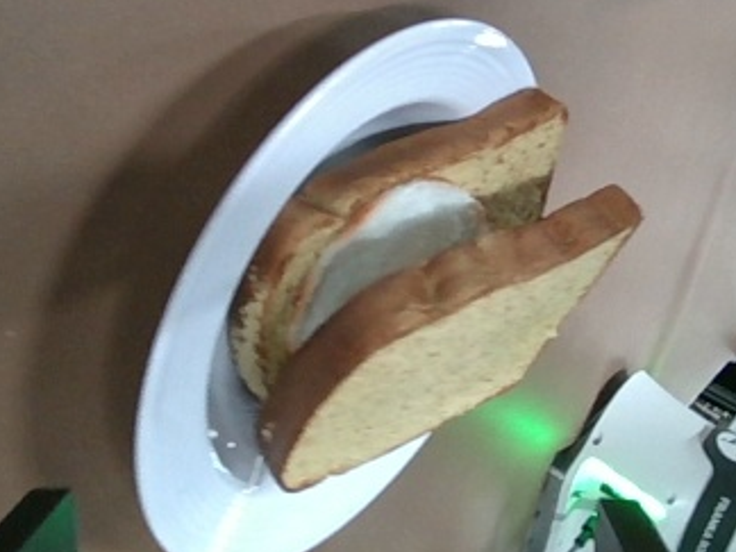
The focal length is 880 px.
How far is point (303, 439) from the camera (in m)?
0.273
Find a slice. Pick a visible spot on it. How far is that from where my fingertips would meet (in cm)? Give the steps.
Where the fingertips would meet: at (338, 544), depth: about 16.4 cm
Slice: at (444, 332), depth: about 27.5 cm
Forward = object depth - fingertip depth = 27.5 - 16.4 = 11.1 cm
Right of the fingertips: about 2.6 cm
Down from the fingertips: about -2.5 cm
Distance = sqrt(forward^2 + right^2 + down^2) = sqrt(11.1^2 + 2.6^2 + (-2.5)^2) = 11.7 cm
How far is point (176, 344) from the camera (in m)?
0.243
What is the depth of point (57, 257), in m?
0.239
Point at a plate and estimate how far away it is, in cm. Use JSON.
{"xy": [221, 519], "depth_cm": 30.2}
